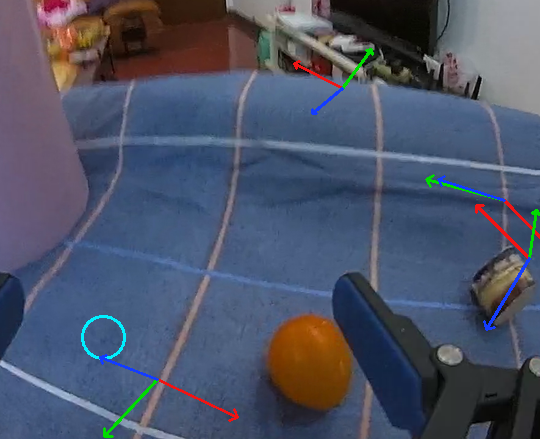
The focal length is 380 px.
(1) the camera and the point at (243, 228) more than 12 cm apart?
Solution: Yes
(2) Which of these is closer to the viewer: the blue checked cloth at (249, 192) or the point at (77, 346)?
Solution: The point at (77, 346)
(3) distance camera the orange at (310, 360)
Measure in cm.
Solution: 13.7 cm
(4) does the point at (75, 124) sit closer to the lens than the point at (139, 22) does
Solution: Yes
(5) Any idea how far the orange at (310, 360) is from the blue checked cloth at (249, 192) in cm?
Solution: 12.2 cm
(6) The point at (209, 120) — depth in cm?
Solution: 23.9 cm
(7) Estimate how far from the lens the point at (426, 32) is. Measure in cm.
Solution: 126.0 cm
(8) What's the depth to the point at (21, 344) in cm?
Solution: 14.9 cm
